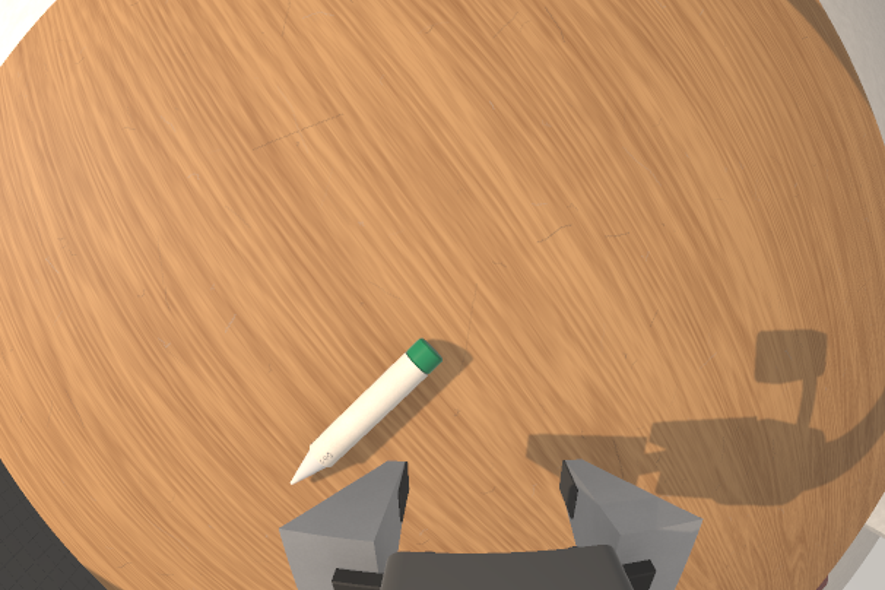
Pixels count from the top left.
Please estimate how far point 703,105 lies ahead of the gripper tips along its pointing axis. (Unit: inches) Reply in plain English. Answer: For the fingertips to be even with point 703,105, the arm must advance 4.0 inches.
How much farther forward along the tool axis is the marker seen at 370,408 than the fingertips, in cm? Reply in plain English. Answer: The along-axis distance from the fingertips to the marker seen at 370,408 works out to 3.8 centimetres.
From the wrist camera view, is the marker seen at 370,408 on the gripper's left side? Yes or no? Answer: Yes
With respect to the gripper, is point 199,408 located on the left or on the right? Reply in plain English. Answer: To reach point 199,408, the hand has to go left.
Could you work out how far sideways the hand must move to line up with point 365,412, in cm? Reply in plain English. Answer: The left-right offset of point 365,412 with respect to the end effector is 5.5 centimetres left.
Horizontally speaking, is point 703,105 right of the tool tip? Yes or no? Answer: Yes
